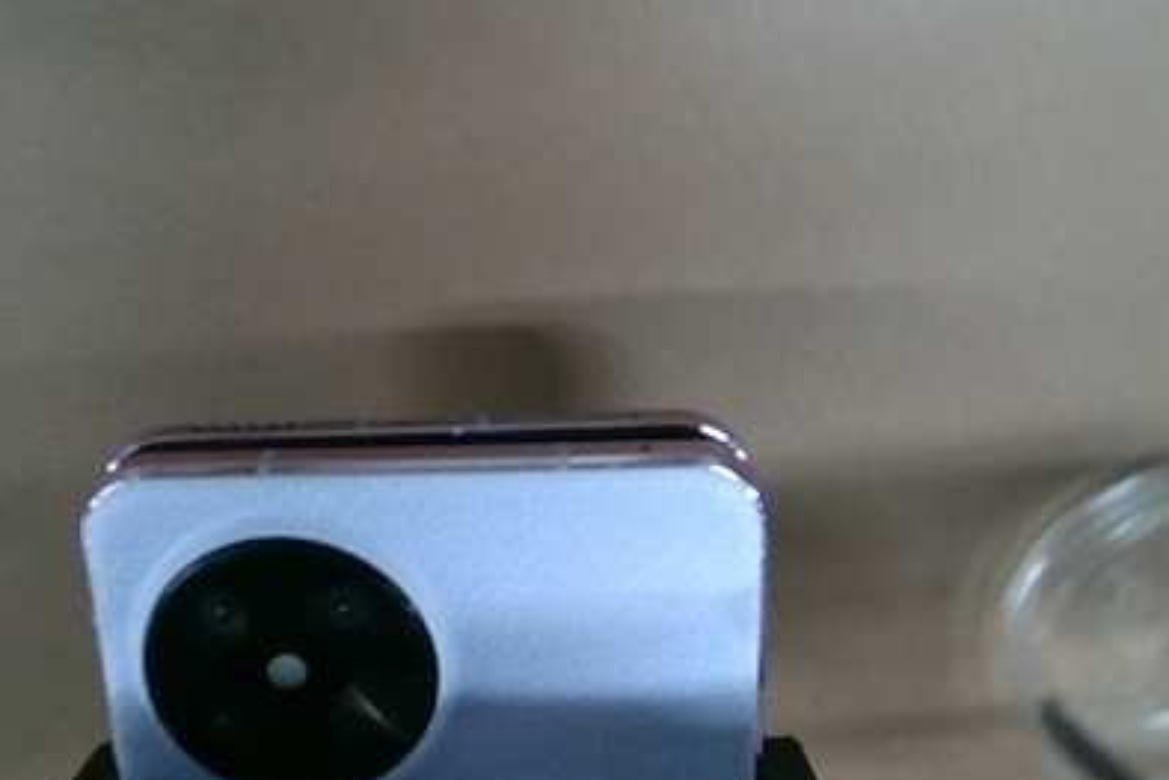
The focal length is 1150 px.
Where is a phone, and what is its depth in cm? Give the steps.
Location: (437, 668)
Endpoints: (114, 738), (758, 738)
Apparent size = 758 − 114 = 644 px
Actual size ≈ 7.5 cm
Depth = focal length × actual size / apparent size = 1150 × 7.5 / 644 = 13.4 cm
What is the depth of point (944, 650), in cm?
19.1
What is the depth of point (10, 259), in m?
0.166
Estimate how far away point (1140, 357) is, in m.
0.172
